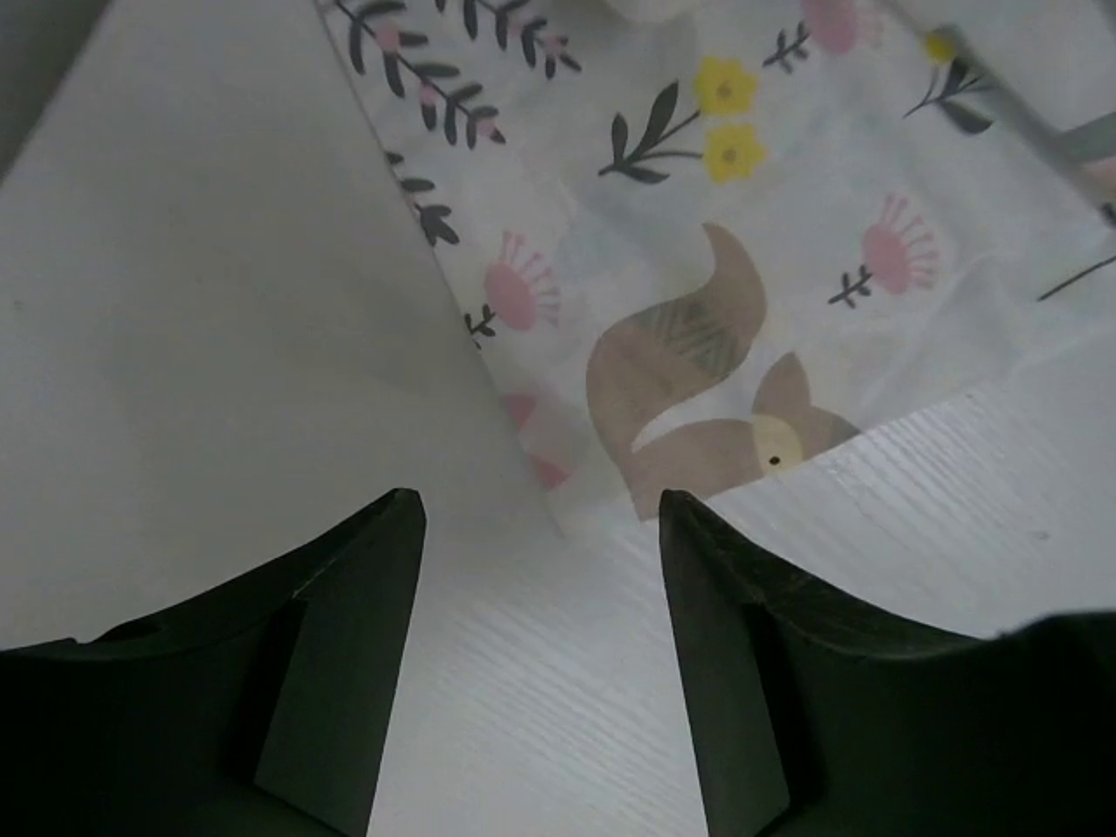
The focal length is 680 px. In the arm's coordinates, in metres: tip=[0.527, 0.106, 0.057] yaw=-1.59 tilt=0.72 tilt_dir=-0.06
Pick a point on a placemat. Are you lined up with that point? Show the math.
Placemat: pixel (698, 314)
Where the gripper would land, going straight down: (536, 469)
Gap right in the picture ≈ 0.041 m
Gap up in the picture ≈ 0.040 m
Picture right, in the arm's axes = (cos(yaw), sin(yaw)) = (cos(-1.59), sin(-1.59)) = (-0.019, -1.000)
Picture up, in the arm's axes = (-sin(yaw), cos(yaw)) = (1.000, -0.019)
Move = gap right · picture right + gap up · picture up = 0.041 · (-0.019, -1.000) + 0.040 · (1.000, -0.019) = (0.039, -0.042) m
Target = tip + move = (0.527, 0.106) + (0.039, -0.042) = (0.566, 0.064) m
Distance to move = √(0.039² + (-0.042)²) = 0.057 m
Lined up (within 0.02 m)? 0.057 ≥ 0.02, so no
